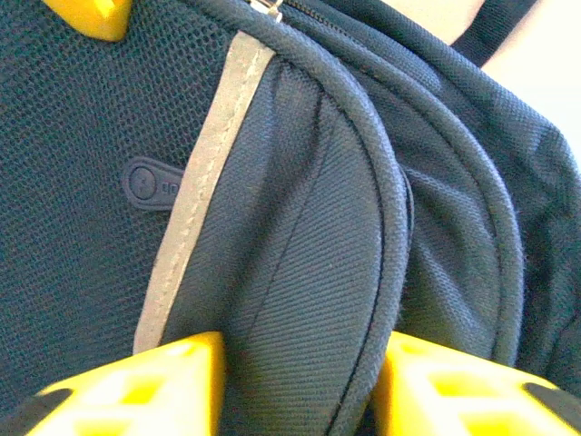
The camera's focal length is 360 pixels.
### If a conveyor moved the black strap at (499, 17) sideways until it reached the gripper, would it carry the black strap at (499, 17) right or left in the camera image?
Left.

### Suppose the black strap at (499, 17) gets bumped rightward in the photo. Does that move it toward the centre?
No.

